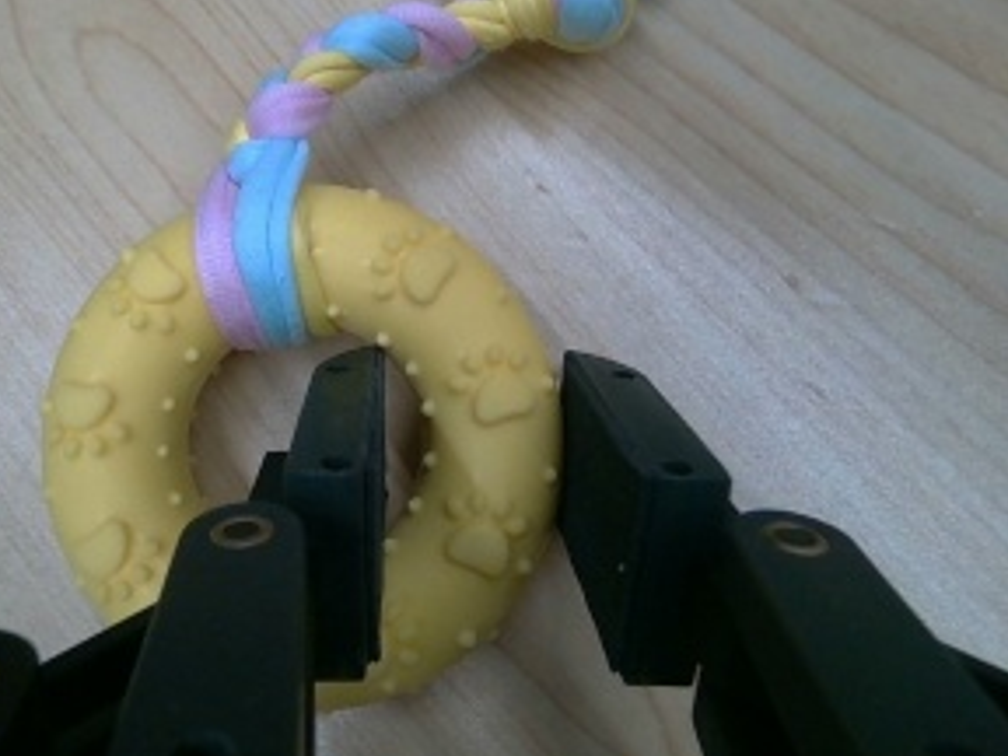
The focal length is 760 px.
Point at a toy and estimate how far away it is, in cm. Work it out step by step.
Pixel: (295, 260)
Edges: (116, 266), (539, 347)
Span in the image = √((539 - 116)² + (347 - 266)²) = 431 px
Real span ≈ 5.1 cm
Depth = focal length × real span / span in the image = 760 × 5.1 / 431 = 9.0 cm
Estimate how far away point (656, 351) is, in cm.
11.4
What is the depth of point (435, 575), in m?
0.09
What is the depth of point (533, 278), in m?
0.12
